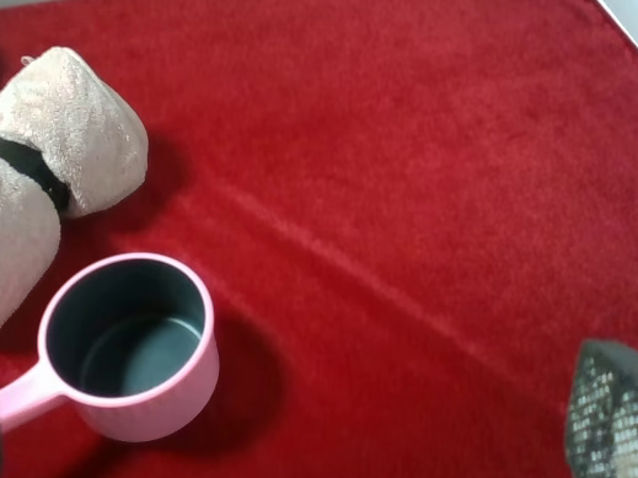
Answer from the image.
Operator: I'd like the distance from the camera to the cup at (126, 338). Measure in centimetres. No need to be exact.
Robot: Around 42 centimetres
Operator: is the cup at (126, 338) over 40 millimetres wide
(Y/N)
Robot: Y
